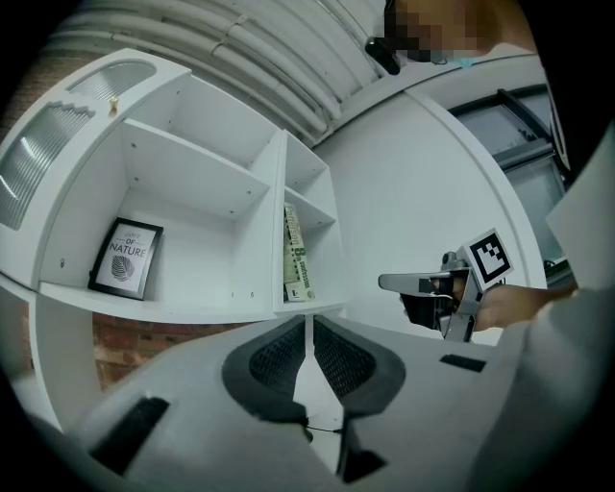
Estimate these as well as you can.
How far would I have to move to get from the spot at <203, 335> to the spot at <246, 341> in a straight line? Report lengths in inches.
Roughly 19.2 in
What depth would a depth sensor at the camera report for the spot at <246, 341>? Report lengths in inches.
Roughly 2.6 in
Figure out whether the spot at <368, 211> or the spot at <280, 257> is nearer the camera.
The spot at <280, 257>
Can you tell me whether the spot at <203, 335> or the spot at <279, 240> is closer to the camera?
The spot at <279, 240>
depth from camera for the spot at <372, 282>
Report lengths in inches.
Roughly 28.4 in
Depth of the spot at <314, 304> from the viewer? Report lengths in inches.
Roughly 13.3 in
